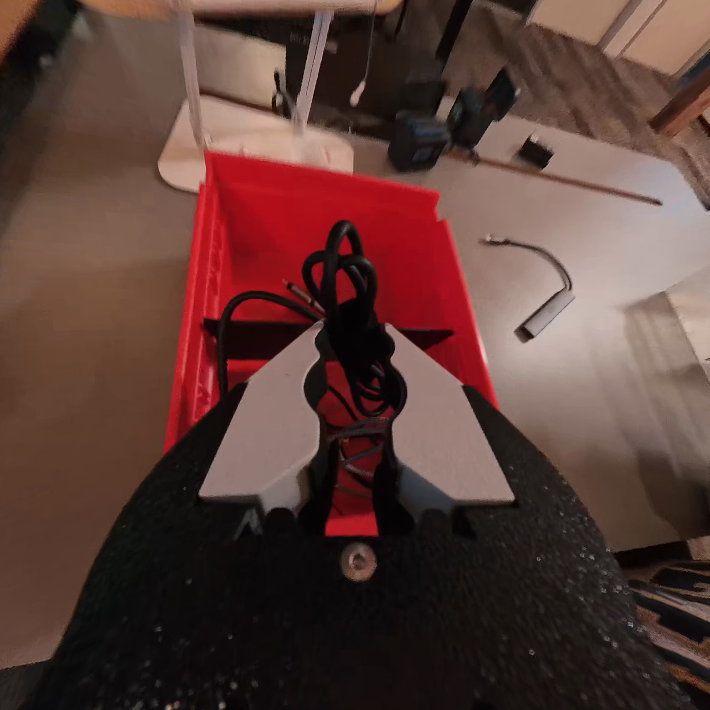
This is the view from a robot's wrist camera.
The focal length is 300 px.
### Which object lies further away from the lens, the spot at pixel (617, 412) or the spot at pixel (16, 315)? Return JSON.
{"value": "spot at pixel (617, 412)"}

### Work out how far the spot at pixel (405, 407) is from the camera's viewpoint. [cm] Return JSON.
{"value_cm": 8.6}

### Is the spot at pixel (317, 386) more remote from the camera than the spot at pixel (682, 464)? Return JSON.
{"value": false}

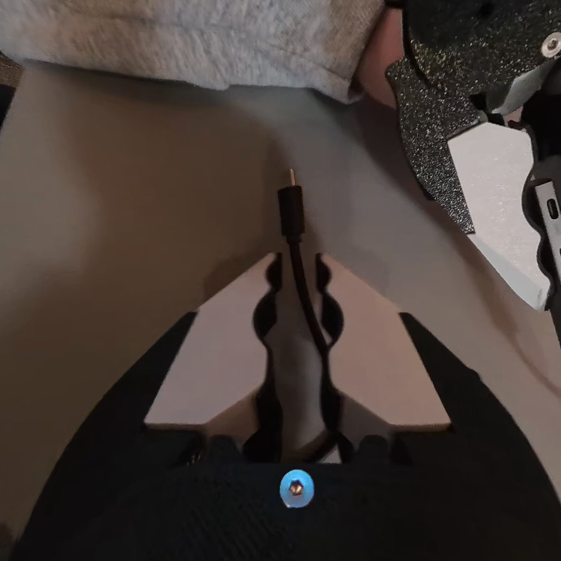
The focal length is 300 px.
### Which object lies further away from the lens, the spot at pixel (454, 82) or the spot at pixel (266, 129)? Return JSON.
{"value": "spot at pixel (266, 129)"}

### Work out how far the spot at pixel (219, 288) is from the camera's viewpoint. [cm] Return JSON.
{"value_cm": 15.1}

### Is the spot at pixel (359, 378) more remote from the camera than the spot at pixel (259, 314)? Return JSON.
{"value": false}

